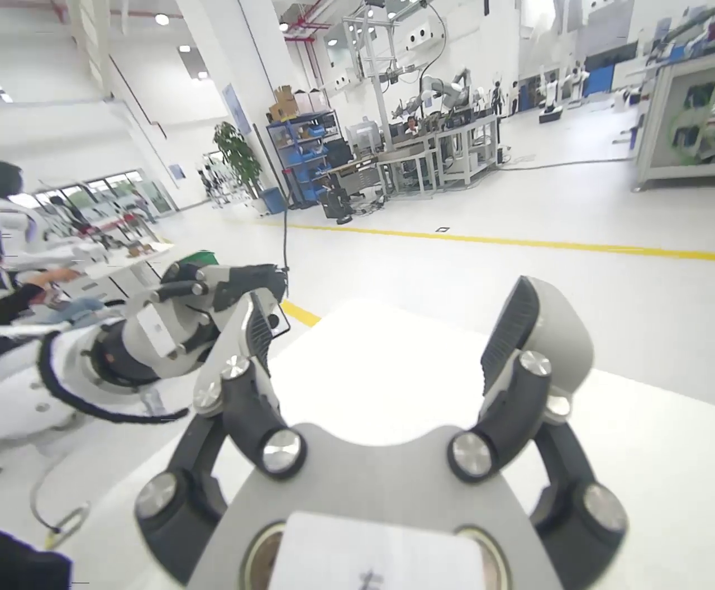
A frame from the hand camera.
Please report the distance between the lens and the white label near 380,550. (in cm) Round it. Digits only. 4
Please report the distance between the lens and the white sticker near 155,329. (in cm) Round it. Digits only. 19
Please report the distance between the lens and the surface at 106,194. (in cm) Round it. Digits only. 495
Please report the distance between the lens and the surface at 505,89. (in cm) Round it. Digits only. 531
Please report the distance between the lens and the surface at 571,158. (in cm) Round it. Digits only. 355
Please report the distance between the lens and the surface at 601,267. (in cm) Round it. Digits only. 156
